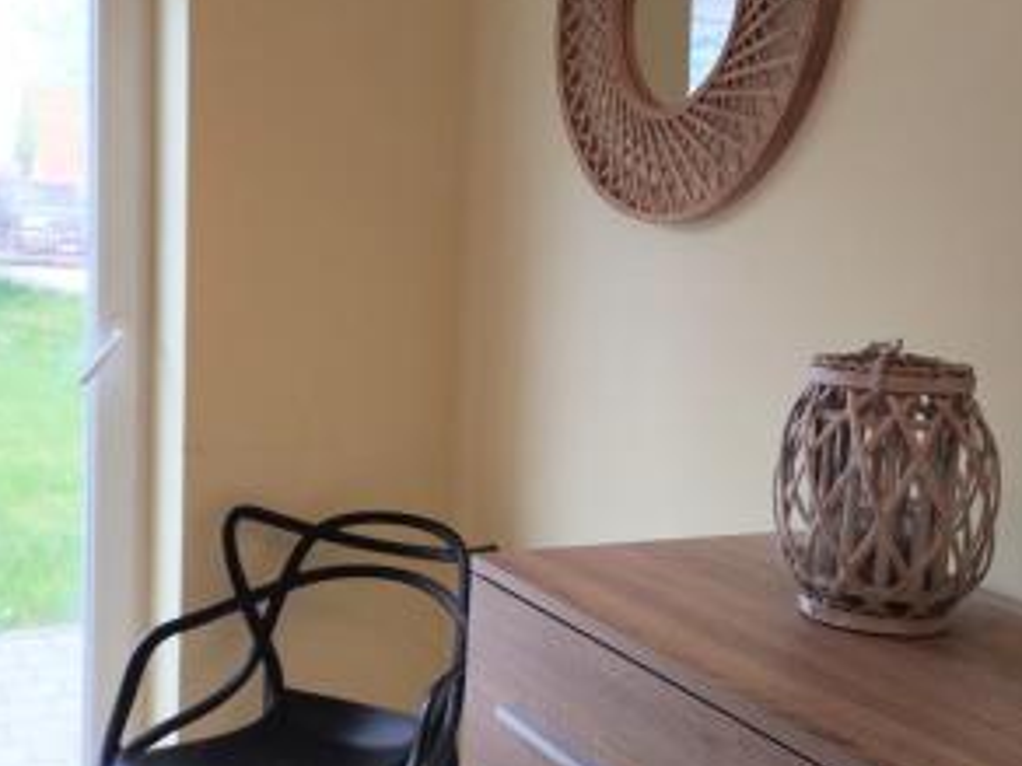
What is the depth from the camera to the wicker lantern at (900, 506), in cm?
106.0
